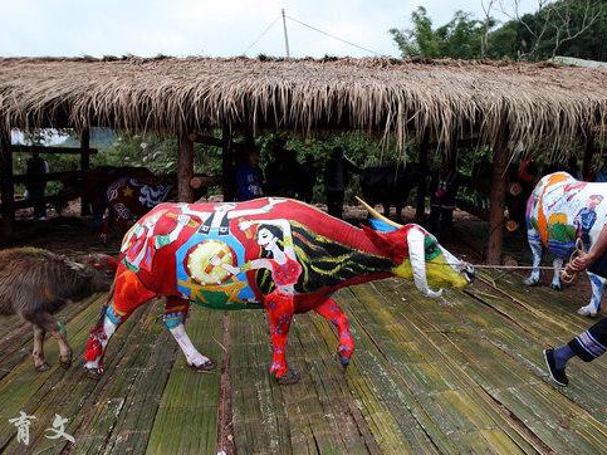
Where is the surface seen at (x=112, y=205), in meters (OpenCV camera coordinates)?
(-2.71, -0.32, 6.34)

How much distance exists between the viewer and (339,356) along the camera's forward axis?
2954 mm

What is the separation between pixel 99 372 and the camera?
2924mm

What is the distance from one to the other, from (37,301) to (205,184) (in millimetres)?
3175

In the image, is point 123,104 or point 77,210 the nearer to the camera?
point 123,104

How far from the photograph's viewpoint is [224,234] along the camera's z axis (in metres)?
2.64

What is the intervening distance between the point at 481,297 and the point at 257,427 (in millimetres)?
3024

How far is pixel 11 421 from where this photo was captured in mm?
2478

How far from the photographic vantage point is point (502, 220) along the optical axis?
5.58 m

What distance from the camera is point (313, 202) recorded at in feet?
40.2

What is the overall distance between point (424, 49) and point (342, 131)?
12.2 m

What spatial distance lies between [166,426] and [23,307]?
125cm

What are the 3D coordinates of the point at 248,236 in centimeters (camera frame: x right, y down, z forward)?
(-32, 5, 261)

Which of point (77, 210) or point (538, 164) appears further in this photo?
point (77, 210)

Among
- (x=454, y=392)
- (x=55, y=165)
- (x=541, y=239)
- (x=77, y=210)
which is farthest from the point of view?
(x=55, y=165)

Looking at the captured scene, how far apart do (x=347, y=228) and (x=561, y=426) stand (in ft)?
5.21

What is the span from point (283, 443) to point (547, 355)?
1778mm

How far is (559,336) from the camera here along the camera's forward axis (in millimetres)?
3557

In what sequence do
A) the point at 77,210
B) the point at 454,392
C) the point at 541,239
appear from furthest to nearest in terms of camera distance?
1. the point at 77,210
2. the point at 541,239
3. the point at 454,392

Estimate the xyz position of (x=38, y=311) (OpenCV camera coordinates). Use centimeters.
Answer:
(-168, 53, 287)

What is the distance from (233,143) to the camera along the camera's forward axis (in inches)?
338

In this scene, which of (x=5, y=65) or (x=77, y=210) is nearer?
(x=5, y=65)

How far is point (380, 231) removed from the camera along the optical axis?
2744 mm
